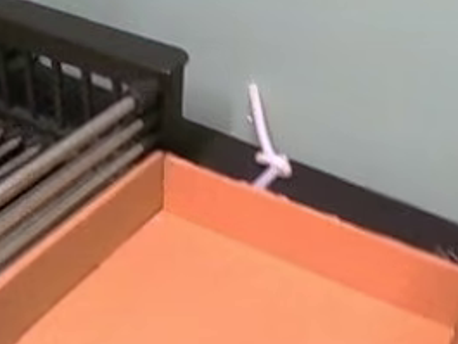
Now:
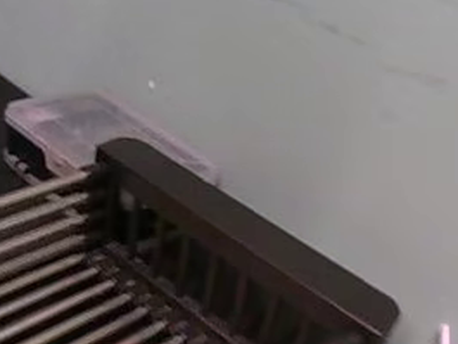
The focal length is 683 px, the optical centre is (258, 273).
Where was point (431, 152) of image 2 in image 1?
out of view
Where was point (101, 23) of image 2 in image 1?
out of view
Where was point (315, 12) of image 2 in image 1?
out of view
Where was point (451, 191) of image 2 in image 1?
out of view
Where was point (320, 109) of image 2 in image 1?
out of view
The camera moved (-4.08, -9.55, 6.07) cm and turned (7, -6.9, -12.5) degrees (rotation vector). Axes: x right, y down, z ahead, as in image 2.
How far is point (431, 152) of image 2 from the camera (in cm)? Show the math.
Same point in image 1: out of view, so can't triangulate
Depth by eye ≈ 39.0 cm
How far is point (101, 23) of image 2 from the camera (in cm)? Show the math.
Same point in image 1: out of view, so can't triangulate
Depth by eye ≈ 56.3 cm
